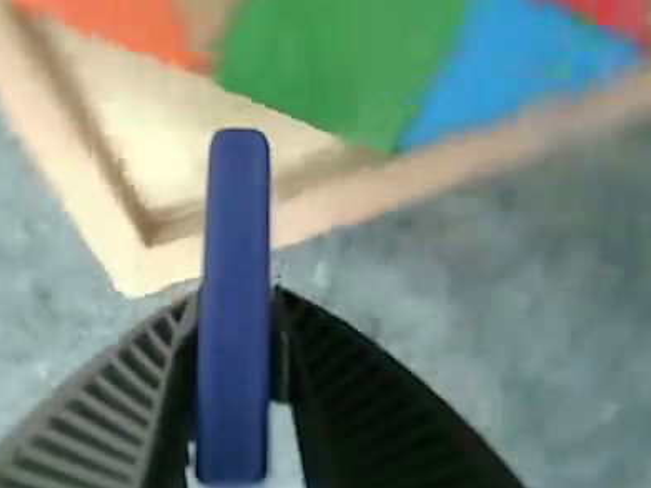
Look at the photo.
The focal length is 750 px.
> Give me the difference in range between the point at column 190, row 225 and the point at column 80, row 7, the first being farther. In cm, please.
Along the depth axis, the point at column 190, row 225 lies beyond the point at column 80, row 7 by 2.7 cm.
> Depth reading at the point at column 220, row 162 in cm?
The point at column 220, row 162 appears at a camera distance of 11.1 cm.
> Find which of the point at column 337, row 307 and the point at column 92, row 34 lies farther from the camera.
Of the point at column 337, row 307 and the point at column 92, row 34, the camera is farther from the point at column 337, row 307.
